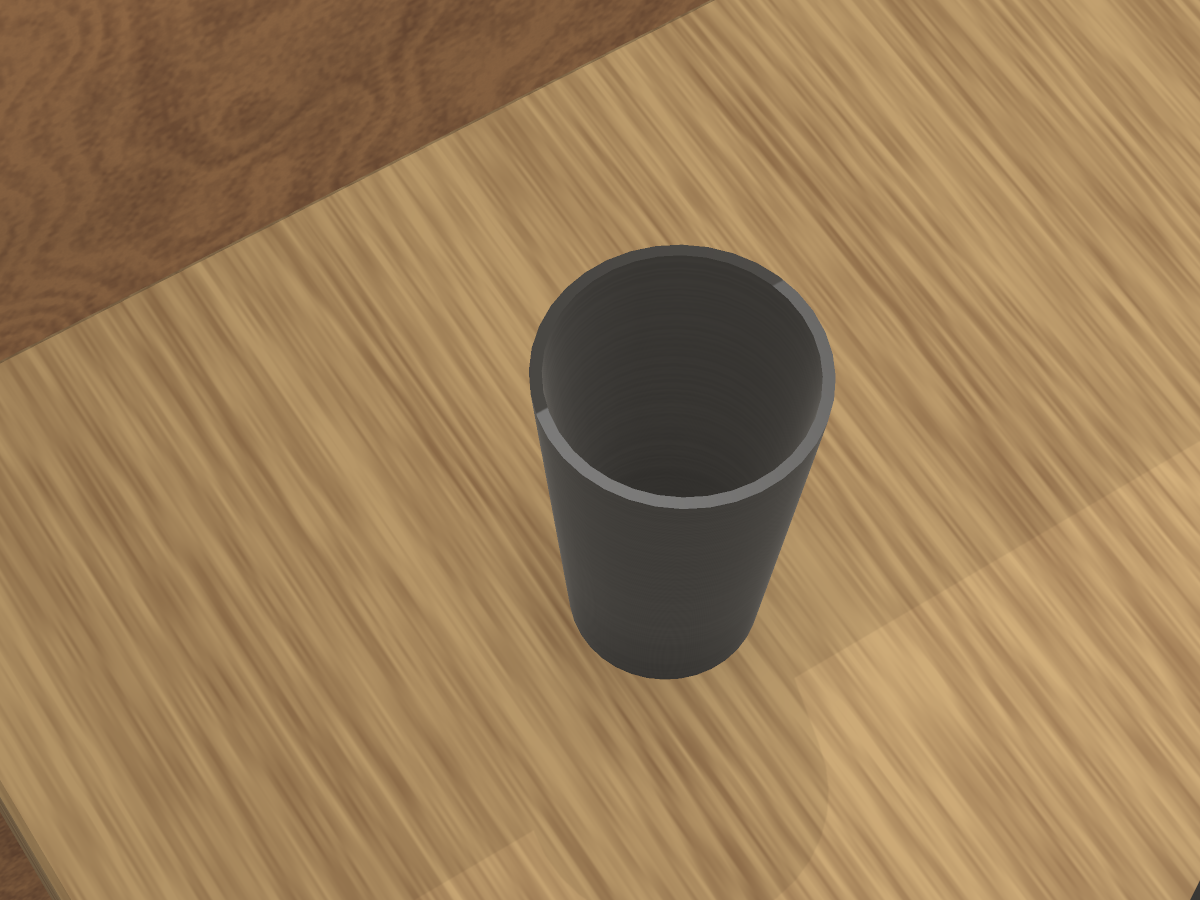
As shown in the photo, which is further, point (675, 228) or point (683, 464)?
point (675, 228)

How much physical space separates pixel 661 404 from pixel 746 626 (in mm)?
62

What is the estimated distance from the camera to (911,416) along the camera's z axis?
0.865 metres

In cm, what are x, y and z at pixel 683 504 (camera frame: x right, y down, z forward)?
(1.9, 1.2, 72.2)

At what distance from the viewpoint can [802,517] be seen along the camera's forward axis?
84.9cm

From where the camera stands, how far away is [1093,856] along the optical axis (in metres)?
0.804

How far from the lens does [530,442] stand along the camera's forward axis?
85.9 centimetres

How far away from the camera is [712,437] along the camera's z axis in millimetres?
812

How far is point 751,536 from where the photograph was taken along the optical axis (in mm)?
749

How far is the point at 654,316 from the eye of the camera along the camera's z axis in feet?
2.537

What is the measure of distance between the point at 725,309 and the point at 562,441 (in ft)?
0.209

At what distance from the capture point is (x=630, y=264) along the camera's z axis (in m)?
0.754

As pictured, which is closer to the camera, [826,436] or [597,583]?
[597,583]

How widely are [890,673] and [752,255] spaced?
0.435 feet

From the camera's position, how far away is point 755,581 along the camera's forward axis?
0.785 m

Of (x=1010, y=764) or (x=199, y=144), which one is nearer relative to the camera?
(x=1010, y=764)

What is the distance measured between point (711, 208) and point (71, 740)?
9.22 inches

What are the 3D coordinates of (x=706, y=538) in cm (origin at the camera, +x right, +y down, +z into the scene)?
(2.5, 2.1, 73.9)

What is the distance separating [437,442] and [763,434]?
10.6cm

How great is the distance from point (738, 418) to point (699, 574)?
5.6 centimetres

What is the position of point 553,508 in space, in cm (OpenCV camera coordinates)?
(-1.1, 1.4, 77.6)
